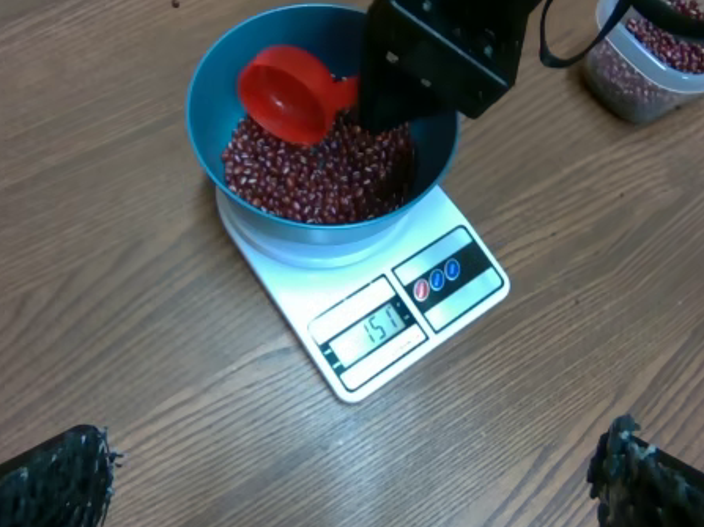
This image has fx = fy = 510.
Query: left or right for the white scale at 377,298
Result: right
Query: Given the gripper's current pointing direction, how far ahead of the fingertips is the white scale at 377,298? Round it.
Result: 24 centimetres
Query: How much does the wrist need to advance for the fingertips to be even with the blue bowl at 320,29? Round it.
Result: 32 centimetres
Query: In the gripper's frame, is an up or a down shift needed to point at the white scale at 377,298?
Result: down
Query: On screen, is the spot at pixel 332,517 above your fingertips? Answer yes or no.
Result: no
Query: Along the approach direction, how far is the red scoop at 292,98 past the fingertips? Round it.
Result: 26 centimetres
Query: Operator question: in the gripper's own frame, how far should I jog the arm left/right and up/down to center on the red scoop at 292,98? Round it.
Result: left 4 centimetres and up 3 centimetres
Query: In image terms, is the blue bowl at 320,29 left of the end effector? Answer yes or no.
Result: yes
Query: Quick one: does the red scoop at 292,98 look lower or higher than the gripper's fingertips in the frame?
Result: higher
